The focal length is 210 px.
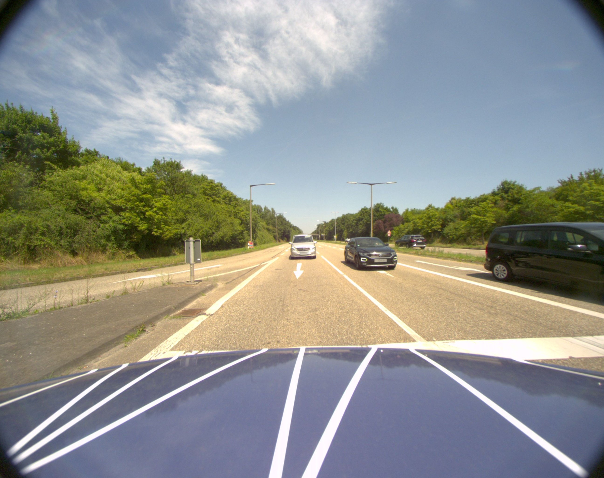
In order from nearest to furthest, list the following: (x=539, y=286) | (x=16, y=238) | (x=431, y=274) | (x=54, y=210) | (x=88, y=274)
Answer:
(x=539, y=286) → (x=431, y=274) → (x=88, y=274) → (x=16, y=238) → (x=54, y=210)

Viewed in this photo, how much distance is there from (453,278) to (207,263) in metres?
14.5

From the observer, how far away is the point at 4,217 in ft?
39.2

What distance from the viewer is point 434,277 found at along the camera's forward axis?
8193 mm

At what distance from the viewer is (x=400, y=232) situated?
53818mm

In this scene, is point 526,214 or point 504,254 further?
point 526,214

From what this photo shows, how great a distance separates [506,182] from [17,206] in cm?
5781

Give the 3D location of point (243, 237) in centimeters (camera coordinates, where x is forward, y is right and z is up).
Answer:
(3679, -1036, 70)

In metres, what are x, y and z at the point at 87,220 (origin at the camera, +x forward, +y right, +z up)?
(16.54, -16.84, 1.65)

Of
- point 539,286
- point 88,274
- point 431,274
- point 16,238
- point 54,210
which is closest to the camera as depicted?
point 539,286

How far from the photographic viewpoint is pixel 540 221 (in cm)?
2626

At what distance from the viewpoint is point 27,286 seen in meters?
7.75

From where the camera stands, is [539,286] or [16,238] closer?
[539,286]

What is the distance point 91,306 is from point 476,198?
46745 mm

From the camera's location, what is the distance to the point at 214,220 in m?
24.2

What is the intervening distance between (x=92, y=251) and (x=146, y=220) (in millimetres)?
4034

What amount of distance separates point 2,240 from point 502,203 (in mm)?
52790

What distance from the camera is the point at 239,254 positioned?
21.8 m

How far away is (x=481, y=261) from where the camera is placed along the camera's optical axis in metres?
11.1

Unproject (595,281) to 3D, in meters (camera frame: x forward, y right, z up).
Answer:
(4.52, 6.23, -0.84)

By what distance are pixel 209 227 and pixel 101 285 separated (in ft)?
55.9

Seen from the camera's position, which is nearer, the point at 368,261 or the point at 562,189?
the point at 368,261

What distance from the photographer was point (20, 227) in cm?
1297
